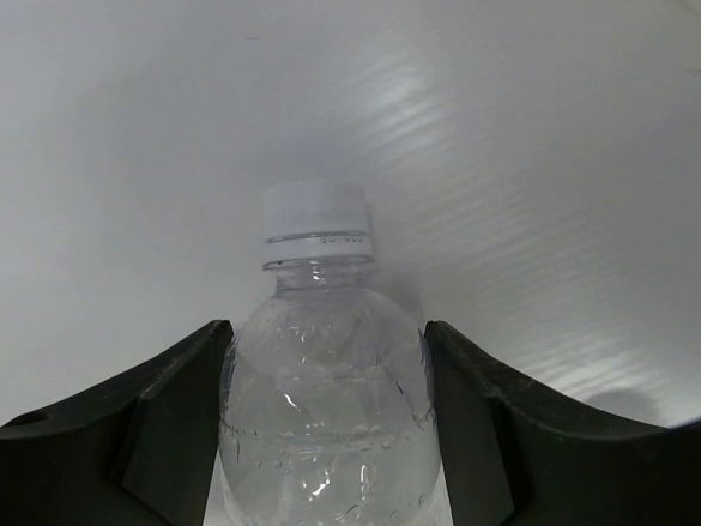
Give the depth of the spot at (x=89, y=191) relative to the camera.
About 16.9 cm.

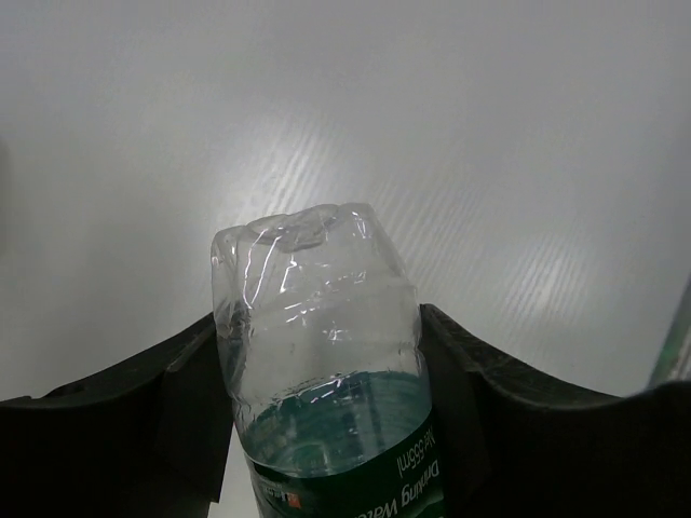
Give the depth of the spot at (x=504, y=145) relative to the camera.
About 22.8 cm.

